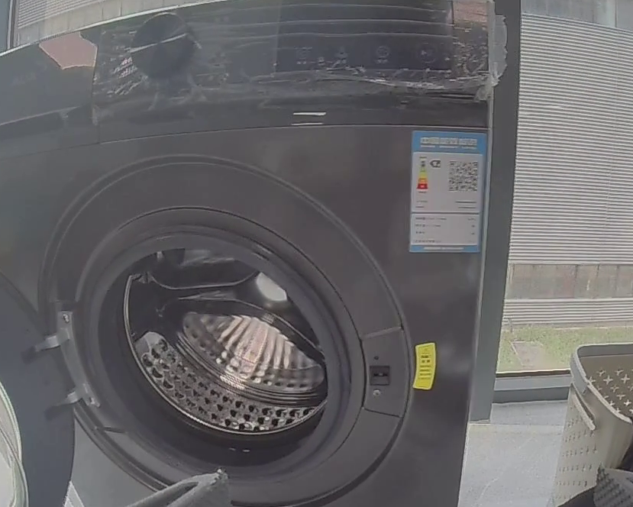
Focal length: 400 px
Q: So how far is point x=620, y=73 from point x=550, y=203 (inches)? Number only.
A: 16.6
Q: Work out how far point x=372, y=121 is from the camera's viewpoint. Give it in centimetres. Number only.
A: 33.9
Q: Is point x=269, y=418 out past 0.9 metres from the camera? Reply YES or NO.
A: NO
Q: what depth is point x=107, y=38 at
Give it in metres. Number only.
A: 0.365
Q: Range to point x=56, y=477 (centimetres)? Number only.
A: 42.3
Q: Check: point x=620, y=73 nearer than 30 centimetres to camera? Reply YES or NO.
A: NO
